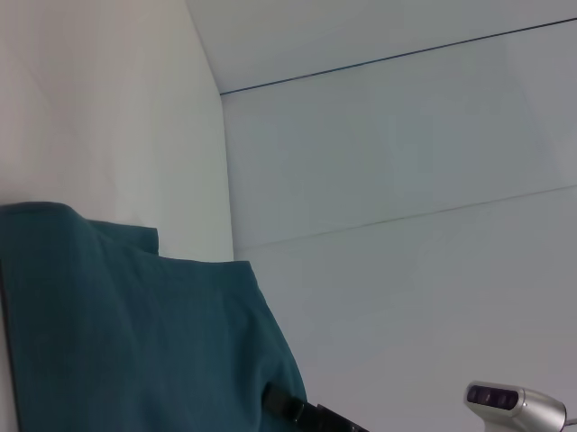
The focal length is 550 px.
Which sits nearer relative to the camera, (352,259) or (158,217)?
(158,217)

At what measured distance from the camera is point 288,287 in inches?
37.26

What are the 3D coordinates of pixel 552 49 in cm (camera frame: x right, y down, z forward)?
(52.5, -33.2, 108.0)

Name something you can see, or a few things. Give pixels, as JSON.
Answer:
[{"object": "shirt", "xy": [126, 332]}]

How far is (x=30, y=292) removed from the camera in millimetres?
303

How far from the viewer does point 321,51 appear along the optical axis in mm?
1115

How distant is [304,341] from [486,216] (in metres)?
0.37

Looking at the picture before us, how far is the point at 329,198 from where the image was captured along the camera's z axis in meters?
1.02

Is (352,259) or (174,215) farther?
(352,259)

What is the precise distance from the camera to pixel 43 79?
39.0 cm

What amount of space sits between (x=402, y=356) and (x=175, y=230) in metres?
0.42

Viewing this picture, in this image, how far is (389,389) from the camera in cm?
82.4

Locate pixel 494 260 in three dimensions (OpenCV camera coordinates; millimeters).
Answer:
(342, 66, 891)

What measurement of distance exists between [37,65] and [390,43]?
868 mm

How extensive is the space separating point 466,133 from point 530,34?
0.28m

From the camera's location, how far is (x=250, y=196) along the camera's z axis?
3.483 feet

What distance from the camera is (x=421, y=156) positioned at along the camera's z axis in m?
1.02
